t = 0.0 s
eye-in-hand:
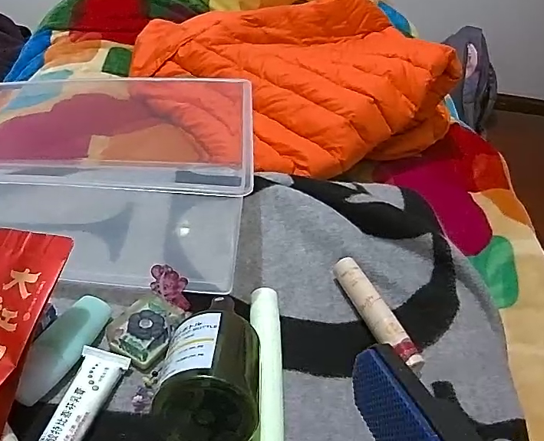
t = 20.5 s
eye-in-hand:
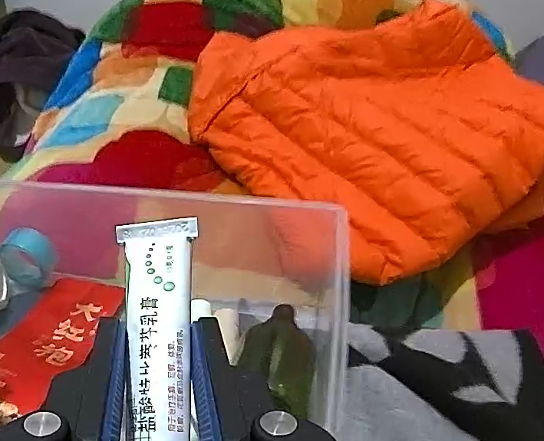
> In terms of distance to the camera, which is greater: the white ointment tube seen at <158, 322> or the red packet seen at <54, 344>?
the red packet
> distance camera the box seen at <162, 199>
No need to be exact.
0.26 meters
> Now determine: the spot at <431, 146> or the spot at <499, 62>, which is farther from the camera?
the spot at <499, 62>
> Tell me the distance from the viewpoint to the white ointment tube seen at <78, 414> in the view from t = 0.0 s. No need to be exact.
0.18 meters
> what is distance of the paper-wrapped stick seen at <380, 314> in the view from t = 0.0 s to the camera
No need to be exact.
0.25 meters
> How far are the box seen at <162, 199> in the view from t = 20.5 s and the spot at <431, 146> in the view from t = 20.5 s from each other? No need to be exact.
0.30 meters
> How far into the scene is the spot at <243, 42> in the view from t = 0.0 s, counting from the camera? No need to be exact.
0.65 meters
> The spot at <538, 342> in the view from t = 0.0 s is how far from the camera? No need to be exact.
0.44 meters
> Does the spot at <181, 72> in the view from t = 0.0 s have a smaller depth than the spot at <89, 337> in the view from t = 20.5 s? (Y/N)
N
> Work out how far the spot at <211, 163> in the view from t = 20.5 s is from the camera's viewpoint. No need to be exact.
0.54 meters
